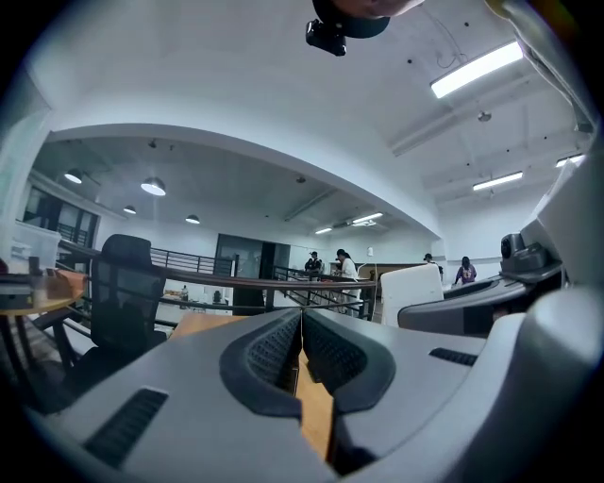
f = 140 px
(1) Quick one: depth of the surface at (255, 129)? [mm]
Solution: 1204 millimetres
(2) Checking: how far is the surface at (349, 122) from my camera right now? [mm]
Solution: 2044 millimetres
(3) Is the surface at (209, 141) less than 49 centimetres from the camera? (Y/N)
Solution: N
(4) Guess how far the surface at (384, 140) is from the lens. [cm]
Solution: 251.1 centimetres
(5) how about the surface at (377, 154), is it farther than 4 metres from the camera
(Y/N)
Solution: N
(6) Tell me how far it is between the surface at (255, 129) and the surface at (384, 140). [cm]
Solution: 284.5 centimetres
